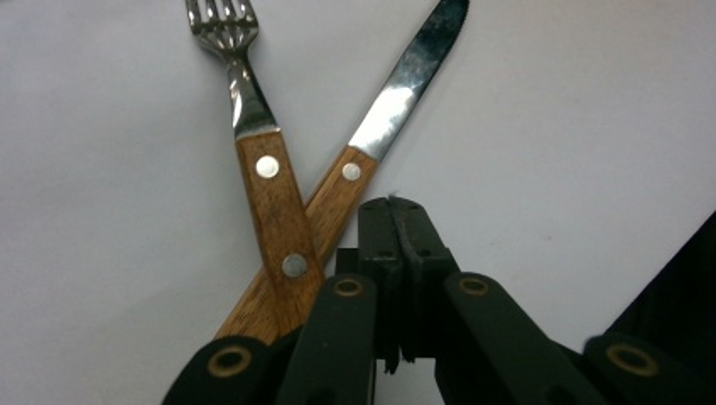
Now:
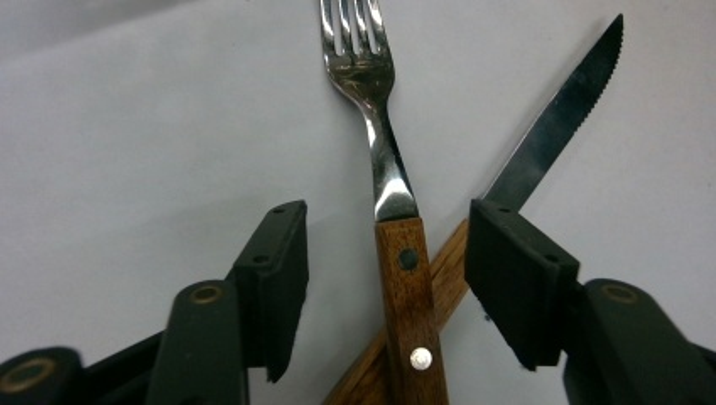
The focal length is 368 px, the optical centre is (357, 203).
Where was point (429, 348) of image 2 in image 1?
[302, 253]
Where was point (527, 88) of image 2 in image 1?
[392, 35]
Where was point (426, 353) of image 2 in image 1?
[299, 259]
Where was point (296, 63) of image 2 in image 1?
[162, 32]
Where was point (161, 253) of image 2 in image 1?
[16, 216]
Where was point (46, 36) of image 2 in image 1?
out of view
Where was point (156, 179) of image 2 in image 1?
[11, 146]
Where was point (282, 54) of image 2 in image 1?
[148, 26]
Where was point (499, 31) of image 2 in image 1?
out of view
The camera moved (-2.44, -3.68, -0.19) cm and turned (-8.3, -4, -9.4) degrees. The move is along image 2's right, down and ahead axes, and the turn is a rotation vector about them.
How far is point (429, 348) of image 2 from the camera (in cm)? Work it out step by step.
Match in image 1: (302, 253)
Lens distortion: small
Without the rotation = (302, 253) rotated by (8.3, 4, 9.4) degrees = (325, 192)
Shift in y = 192 - 348 = -156 px
Pixels from centre = 192 - 203 = -11 px
Depth = (focal length * move down - pixels from centre * move ahead) / shift = (368 * (-3.68) - (-11) * (-0.19)) / (-156) = (-1354.24 - 2.09) / (-156) = -1356.33 / (-156) = 8.7 cm
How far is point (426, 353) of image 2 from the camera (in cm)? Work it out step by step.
Match in image 1: (299, 259)
Lens distortion: small
Without the rotation = (299, 259) rotated by (8.3, 4, 9.4) degrees = (322, 197)
Shift in y = 197 - 353 = -156 px
Pixels from centre = 197 - 203 = -6 px
Depth = (focal length * move down - pixels from centre * move ahead) / shift = (368 * (-3.68) - (-6) * (-0.19)) / (-156) = (-1354.24 - 1.14) / (-156) = -1355.38 / (-156) = 8.7 cm
